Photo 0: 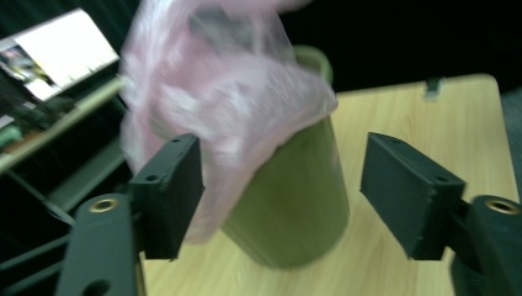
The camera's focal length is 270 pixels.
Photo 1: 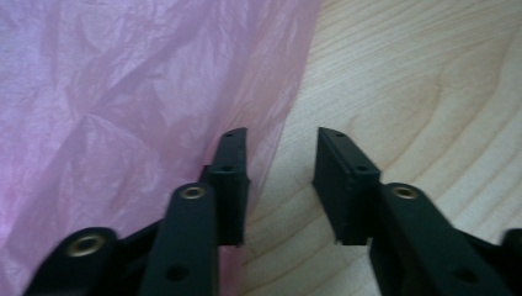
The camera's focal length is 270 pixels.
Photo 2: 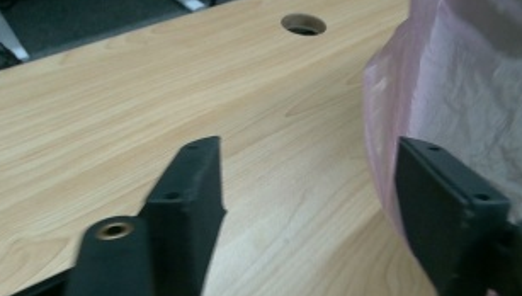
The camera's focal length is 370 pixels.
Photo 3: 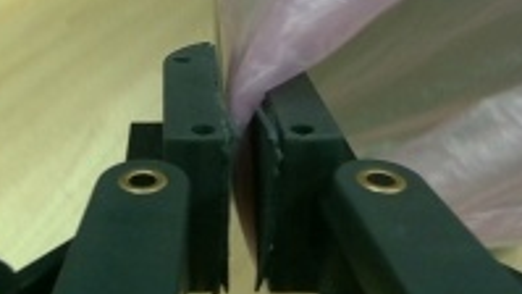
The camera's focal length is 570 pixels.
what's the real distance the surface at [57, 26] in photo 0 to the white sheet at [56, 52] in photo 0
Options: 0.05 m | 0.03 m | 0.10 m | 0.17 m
0.17 m
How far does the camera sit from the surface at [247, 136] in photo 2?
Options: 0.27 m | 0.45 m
0.27 m
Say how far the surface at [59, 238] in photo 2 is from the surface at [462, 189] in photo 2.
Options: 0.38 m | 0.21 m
0.21 m
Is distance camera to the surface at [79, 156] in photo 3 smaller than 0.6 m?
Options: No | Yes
Yes
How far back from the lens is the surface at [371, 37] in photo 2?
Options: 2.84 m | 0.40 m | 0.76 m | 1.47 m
0.40 m
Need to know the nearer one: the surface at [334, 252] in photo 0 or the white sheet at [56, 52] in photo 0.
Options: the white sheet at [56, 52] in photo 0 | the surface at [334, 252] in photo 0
the surface at [334, 252] in photo 0
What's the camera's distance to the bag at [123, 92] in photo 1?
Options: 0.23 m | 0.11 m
0.11 m
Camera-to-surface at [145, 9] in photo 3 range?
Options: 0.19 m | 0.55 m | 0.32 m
0.32 m
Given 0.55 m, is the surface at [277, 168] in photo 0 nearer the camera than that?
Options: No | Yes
Yes
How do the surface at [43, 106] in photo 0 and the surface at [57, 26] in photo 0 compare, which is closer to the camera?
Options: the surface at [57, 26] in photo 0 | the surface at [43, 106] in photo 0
the surface at [43, 106] in photo 0
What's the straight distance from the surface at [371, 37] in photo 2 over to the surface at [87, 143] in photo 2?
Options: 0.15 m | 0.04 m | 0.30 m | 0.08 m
0.30 m
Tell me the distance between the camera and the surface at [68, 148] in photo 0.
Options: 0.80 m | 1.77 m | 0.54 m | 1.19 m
1.77 m
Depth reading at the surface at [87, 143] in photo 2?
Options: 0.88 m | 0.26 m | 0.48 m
0.26 m
